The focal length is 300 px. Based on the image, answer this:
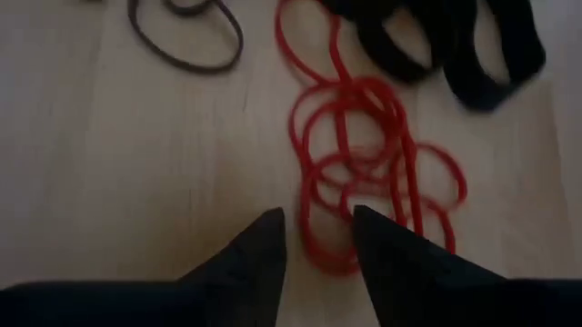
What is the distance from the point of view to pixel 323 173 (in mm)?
109

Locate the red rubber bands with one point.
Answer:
(369, 173)

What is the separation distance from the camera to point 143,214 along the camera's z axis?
92mm

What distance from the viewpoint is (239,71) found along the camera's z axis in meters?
0.107

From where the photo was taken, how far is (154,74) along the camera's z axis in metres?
0.099

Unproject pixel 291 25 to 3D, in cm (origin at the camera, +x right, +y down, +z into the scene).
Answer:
(-0.1, -5.5, 11.4)

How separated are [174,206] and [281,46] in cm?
7.0

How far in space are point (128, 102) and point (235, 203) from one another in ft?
0.158

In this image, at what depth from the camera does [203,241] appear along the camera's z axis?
0.096m

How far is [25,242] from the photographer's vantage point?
8.4 cm

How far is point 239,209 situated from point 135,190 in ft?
0.110

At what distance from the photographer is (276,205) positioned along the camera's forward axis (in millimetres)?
103

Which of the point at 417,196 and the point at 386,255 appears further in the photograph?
the point at 417,196

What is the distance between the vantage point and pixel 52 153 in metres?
0.088

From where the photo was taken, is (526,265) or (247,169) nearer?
(247,169)

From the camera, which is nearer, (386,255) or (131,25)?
(386,255)

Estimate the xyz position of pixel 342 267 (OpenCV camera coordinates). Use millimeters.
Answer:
(18, 37, 106)

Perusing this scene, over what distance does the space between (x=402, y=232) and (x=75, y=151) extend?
0.101 meters
